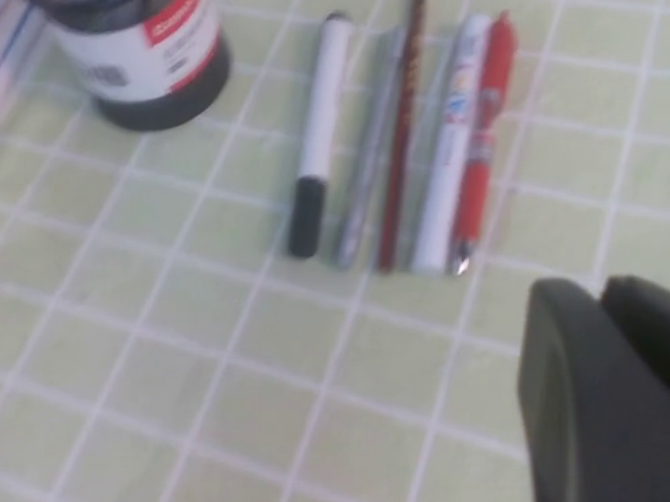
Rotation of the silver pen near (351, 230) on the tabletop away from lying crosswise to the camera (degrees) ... 78 degrees
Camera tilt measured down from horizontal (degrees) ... 61 degrees
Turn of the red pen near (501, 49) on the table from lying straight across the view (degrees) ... 77 degrees
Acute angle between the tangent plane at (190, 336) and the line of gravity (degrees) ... 90 degrees
